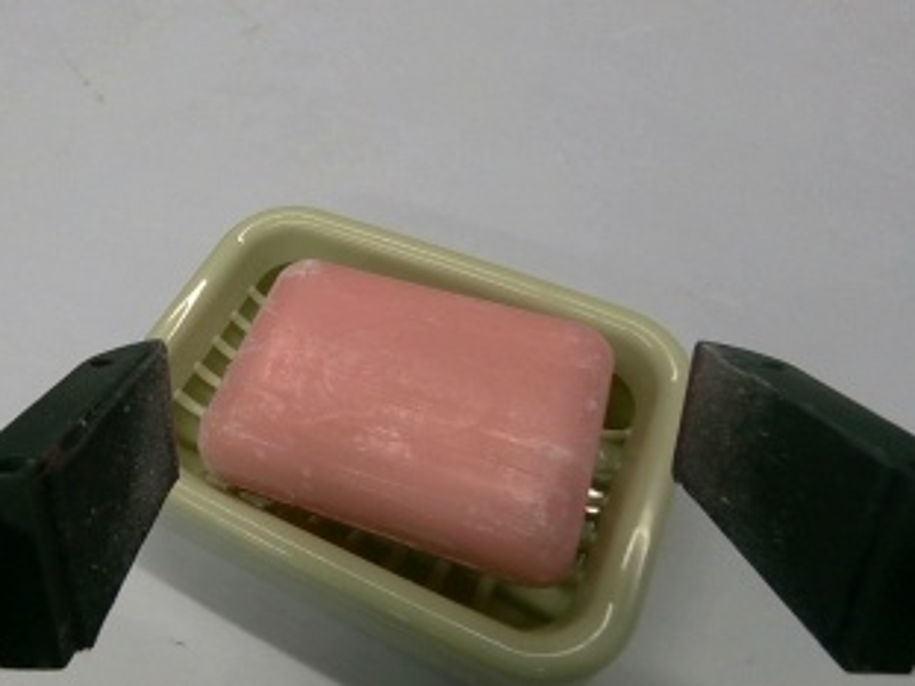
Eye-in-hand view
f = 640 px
Operator: i need the depth for the pink soap near (407, 413)
Measure in mm. Just the number.
Robot: 125
Operator: For a 100 mm opening, is the pink soap near (407, 413) narrow enough? True or false?
Robot: true
Operator: What's the span of the pink soap near (407, 413) along its longest direction? Measure in mm. Just the number.
Robot: 75
